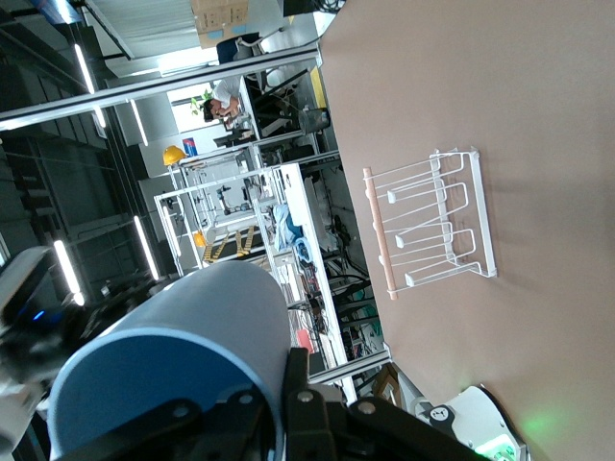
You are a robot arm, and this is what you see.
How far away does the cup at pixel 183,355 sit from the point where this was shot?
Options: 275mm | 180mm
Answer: 180mm
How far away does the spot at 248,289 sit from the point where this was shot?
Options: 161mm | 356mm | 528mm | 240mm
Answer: 161mm
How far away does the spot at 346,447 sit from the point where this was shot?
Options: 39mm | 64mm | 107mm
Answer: 107mm
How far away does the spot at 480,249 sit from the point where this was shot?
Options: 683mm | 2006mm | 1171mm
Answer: 683mm
